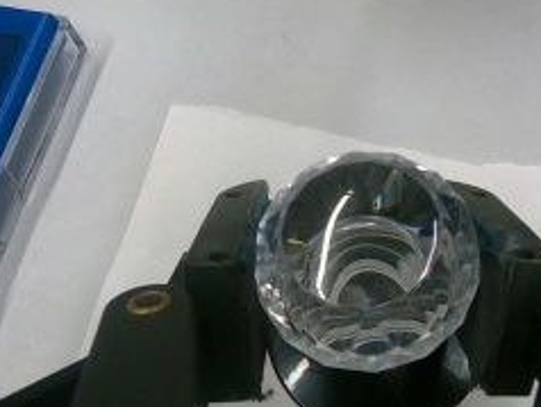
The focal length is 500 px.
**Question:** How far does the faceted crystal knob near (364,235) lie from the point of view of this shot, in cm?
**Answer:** 9.8cm.

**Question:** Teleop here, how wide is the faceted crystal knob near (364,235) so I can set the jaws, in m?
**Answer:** 0.041m.

